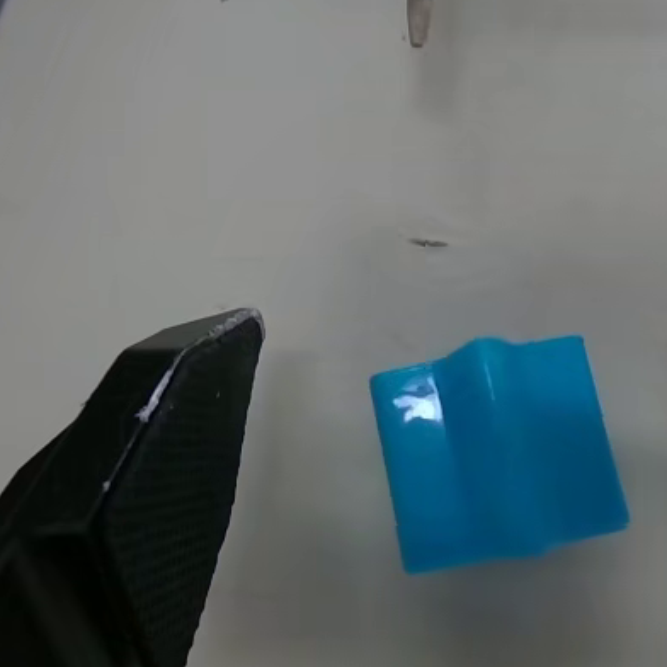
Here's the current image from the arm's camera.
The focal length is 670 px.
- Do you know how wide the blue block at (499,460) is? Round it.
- 3 cm.
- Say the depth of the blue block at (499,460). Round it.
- 9 cm.
